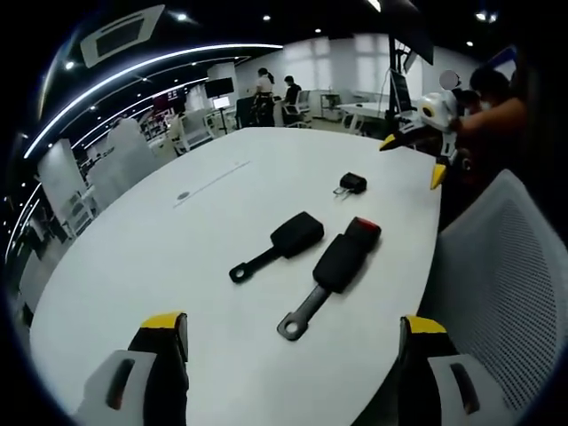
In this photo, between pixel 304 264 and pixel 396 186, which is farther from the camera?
pixel 396 186

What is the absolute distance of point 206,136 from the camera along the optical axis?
2656 mm

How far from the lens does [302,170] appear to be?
48.7 cm

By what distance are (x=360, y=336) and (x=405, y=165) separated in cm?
49.8

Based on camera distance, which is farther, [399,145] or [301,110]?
[301,110]

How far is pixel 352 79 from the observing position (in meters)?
3.154

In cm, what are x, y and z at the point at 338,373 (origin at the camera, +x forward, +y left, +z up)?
(15.3, -5.1, -16.0)

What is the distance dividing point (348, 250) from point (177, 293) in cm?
27.2

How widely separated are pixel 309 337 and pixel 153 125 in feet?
18.978

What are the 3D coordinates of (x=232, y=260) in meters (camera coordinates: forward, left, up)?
(0.290, 0.095, -0.057)

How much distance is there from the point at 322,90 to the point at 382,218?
184.62 inches

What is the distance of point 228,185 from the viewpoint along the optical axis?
483mm

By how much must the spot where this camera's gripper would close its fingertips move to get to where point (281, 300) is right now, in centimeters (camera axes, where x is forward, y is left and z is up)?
(11.6, 1.7, -3.9)

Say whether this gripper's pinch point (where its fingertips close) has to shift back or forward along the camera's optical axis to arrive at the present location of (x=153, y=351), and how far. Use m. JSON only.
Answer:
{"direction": "back", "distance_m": 0.062}

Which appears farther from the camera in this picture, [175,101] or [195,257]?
[175,101]

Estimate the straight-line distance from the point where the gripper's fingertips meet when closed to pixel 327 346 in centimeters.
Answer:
10.8

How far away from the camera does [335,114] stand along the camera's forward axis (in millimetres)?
3625

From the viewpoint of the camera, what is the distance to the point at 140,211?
1.546 feet

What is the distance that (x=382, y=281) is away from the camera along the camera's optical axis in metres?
0.229

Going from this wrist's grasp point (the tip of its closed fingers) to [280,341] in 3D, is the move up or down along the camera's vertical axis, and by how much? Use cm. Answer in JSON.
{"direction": "down", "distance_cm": 7.7}

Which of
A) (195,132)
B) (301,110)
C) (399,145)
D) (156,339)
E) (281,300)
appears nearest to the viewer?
(156,339)

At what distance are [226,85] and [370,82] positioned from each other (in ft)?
9.850

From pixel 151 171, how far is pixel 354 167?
1065 millimetres

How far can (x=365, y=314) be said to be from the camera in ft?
0.657

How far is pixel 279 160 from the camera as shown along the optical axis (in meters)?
0.562

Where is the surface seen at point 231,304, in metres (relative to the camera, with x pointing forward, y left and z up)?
(0.232, 0.083, -0.109)

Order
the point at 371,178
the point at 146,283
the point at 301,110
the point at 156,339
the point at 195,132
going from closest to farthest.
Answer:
the point at 156,339 < the point at 146,283 < the point at 371,178 < the point at 195,132 < the point at 301,110
